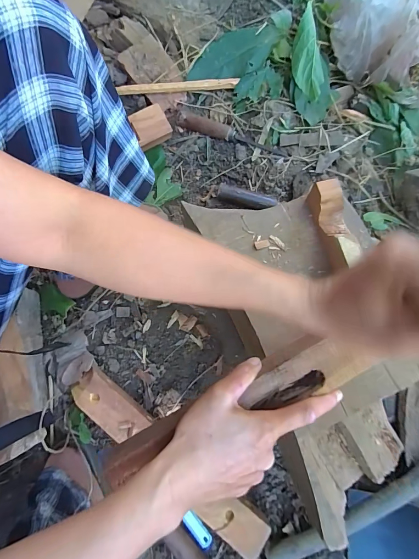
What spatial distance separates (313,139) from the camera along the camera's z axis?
1.934ft

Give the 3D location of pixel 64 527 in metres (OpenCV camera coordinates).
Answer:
(-0.103, 0.174, 0.245)

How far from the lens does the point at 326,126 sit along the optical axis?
59.7cm

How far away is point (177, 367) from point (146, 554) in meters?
0.27

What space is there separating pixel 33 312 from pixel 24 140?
1.213ft

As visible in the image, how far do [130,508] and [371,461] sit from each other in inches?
13.96

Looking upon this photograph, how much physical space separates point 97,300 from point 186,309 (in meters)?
0.17

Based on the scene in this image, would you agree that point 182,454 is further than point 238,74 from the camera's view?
No

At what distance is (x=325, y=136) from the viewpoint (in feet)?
1.91

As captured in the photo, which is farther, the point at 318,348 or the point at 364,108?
the point at 364,108

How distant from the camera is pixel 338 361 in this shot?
12.12 inches

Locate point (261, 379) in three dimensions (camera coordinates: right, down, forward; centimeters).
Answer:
(5.0, 9.2, 31.1)

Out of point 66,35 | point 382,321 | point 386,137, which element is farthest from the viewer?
point 386,137

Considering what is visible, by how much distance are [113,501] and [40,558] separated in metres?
0.05

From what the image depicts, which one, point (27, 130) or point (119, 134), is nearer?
point (27, 130)

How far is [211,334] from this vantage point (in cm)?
56.1

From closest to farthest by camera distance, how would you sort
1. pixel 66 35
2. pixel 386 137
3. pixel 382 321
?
1. pixel 382 321
2. pixel 66 35
3. pixel 386 137

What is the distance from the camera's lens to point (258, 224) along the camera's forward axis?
43.1 centimetres

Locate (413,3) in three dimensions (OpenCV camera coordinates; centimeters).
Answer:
(36.1, -48.9, 48.7)

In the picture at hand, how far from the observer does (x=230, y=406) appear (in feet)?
0.96

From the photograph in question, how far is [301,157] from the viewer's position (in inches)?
23.65

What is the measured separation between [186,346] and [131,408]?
0.13 metres

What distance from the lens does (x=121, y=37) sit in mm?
633
